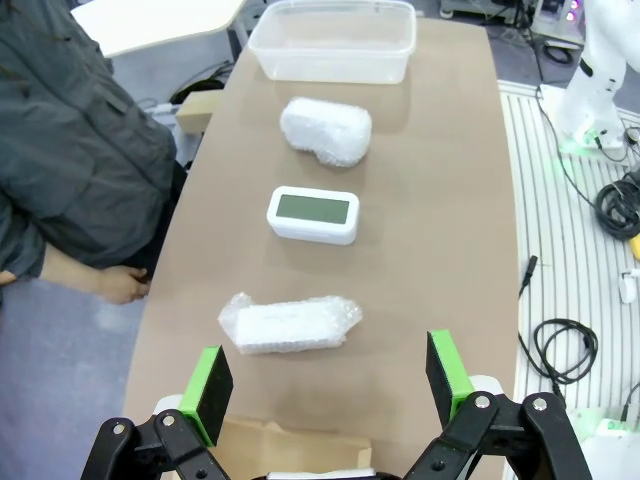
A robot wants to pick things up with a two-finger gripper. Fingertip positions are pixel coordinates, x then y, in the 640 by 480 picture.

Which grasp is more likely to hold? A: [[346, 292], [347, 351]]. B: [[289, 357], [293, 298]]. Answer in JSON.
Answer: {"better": "B", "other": "off_balance"}

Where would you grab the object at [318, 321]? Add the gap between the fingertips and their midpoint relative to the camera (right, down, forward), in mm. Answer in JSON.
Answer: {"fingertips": [[283, 356], [292, 299]], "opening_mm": 79, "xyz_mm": [-48, 109, 479]}

